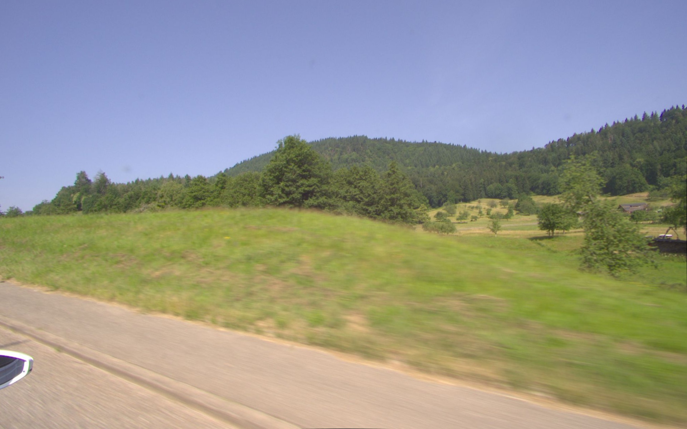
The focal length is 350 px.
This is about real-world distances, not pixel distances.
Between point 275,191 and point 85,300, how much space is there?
42257 mm

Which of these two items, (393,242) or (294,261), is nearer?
(294,261)

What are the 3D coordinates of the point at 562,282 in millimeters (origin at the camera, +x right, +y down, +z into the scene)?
(3562, 967, 5719)

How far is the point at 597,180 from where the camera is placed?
35.4 meters

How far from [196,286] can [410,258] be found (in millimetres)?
3825

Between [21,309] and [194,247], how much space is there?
10.3ft

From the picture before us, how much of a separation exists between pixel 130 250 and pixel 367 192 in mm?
55544

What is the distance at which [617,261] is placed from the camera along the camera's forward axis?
35.7 metres

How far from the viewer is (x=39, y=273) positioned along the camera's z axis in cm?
857

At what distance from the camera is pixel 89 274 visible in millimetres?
7685

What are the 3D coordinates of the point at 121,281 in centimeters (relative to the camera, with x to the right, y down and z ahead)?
(-442, 116, 697)

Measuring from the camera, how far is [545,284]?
5.50 meters

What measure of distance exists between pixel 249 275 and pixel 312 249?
1536 mm

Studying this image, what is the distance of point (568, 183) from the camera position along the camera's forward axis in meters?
35.2

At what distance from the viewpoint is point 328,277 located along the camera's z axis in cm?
580

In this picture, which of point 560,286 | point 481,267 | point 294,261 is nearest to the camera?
point 560,286

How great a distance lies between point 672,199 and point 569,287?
71.7 m

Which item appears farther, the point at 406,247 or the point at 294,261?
the point at 406,247

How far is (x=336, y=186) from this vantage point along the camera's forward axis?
6217 cm

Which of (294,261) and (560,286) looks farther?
(294,261)

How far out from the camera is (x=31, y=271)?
8.79 m

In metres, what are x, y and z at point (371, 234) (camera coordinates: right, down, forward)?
(0.64, 0.31, 8.25)

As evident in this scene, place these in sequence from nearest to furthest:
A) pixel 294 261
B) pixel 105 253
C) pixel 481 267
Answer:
pixel 481 267 < pixel 294 261 < pixel 105 253
